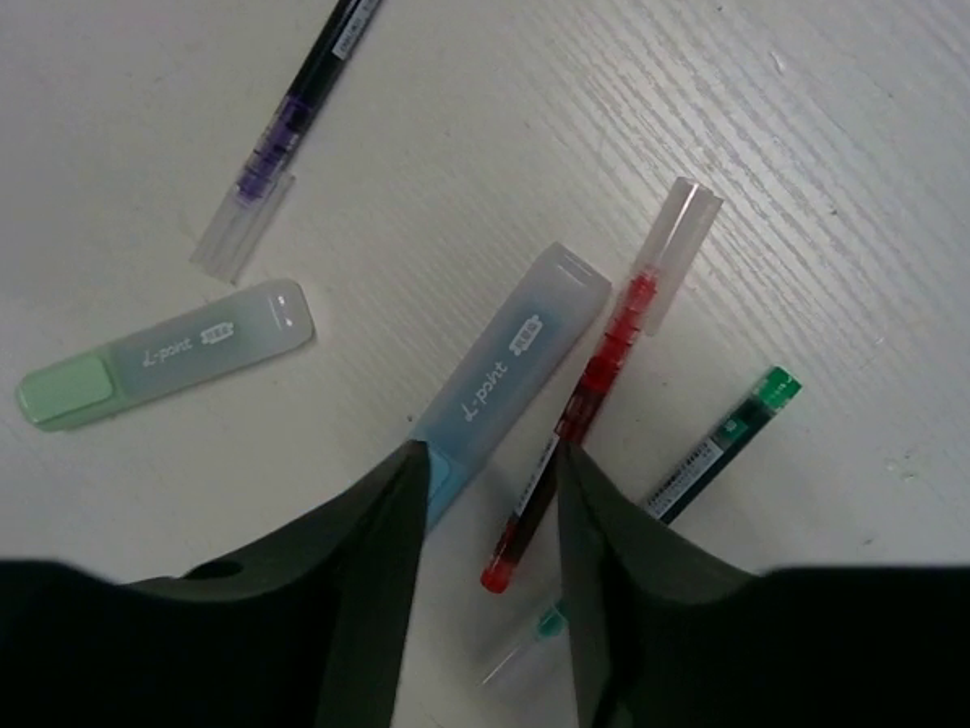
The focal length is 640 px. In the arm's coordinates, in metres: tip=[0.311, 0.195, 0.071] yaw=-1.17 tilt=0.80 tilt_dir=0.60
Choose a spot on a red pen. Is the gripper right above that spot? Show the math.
Red pen: pixel (690, 209)
Going straight down, the gripper lands at: (536, 419)
Error right in the picture ≈ 0.045 m
Error up in the picture ≈ 0.063 m
Picture right, in the arm's axes = (cos(yaw), sin(yaw)) = (cos(-1.17), sin(-1.17)) = (0.390, -0.921)
Picture up, in the arm's axes = (-sin(yaw), cos(yaw)) = (0.921, 0.390)
Move = error right × picture right + error up × picture up = 0.045 × (0.390, -0.921) + 0.063 × (0.921, 0.390) = (0.076, -0.017) m
Goal = tip + move = (0.311, 0.195) + (0.076, -0.017) = (0.387, 0.178) m
Length of the move = √(0.076² + (-0.017)²) = 0.078 m
Lined up (within 0.02 m)? 0.078 ≥ 0.02, so no
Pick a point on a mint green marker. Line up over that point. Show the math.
Mint green marker: pixel (257, 323)
Going straight down, the gripper lands at: (536, 419)
Error right in the picture ≈ -0.093 m
Error up in the picture ≈ 0.031 m
Picture right, in the arm's axes = (cos(yaw), sin(yaw)) = (cos(-1.17), sin(-1.17)) = (0.390, -0.921)
Picture up, in the arm's axes = (-sin(yaw), cos(yaw)) = (0.921, 0.390)
Move = error right × picture right + error up × picture up = -0.093 × (0.390, -0.921) + 0.031 × (0.921, 0.390) = (-0.008, 0.098) m
Goal = tip + move = (0.311, 0.195) + (-0.008, 0.098) = (0.303, 0.293) m
Length of the move = √((-0.008)² + 0.098²) = 0.098 m
Lined up to begin with (within 0.02 m)? 0.098 ≥ 0.02, so no
